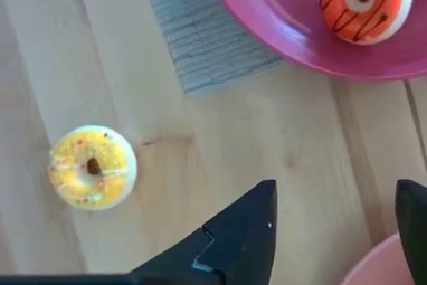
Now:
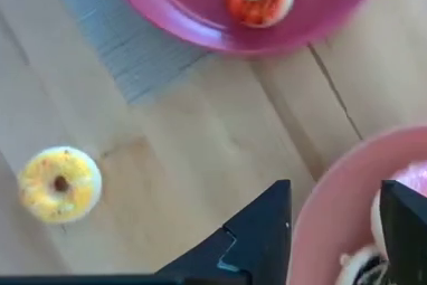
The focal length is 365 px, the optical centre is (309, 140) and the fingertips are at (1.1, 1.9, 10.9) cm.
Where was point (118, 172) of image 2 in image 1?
[156, 166]
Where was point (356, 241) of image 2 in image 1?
out of view
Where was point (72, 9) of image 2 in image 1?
out of view
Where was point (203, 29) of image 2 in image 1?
[287, 29]
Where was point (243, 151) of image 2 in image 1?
[296, 177]
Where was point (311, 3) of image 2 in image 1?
[423, 30]
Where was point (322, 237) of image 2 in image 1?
out of view
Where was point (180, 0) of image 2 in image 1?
out of view
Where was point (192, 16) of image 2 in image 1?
[278, 11]
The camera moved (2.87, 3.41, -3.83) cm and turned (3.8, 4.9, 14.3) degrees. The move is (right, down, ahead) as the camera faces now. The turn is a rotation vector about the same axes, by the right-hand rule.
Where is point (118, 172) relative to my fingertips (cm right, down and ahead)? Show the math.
In image 1: (156, 166)
Lens distortion: small
Corrected for the turn = (156, 166) rotated by (-3.8, -4.9, -14.3) degrees = (131, 235)
Parallax in y = 235 − 172 = 63 px
Pixels from centre = 235 − 140 = 95 px
Depth = (focal length × move down − pixels from centre × move ahead) ÷ parallax = (365 × 3.41 − 95 × (-3.83)) ÷ 63 = (1244.65 − (-363.85)) ÷ 63 = 1608.5 ÷ 63 = 25.5 cm
Right of the camera ≈ -13.6 cm
Down from the camera ≈ 2.2 cm
Offset = (right, down, depth) − fingertips = (-13.6, 2.2, 25.5) − (1.1, 1.9, 10.9) = (-14.7, 0.3, 14.6) cm
Would closing now pinch that exact spot? no
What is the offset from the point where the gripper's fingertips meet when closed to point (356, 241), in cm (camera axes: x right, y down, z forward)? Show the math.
In image 1: out of view, so can't triangulate
Depth ≈ 25.0 cm
Right of the camera = (x − centre x) × depth ÷ focal length = (356 − 309) × 25.0 ÷ 365 = 3.2 cm
Down from the camera = (y − centre y) × depth ÷ focal length = (241 − 140) × 25.0 ÷ 365 = 6.9 cm
Offset = (right, down, depth) − fingertips = (3.2, 6.9, 25.0) − (1.1, 1.9, 10.9) = (2.1, 5.0, 14.1) cm
Would closing now pinch that exact spot? no
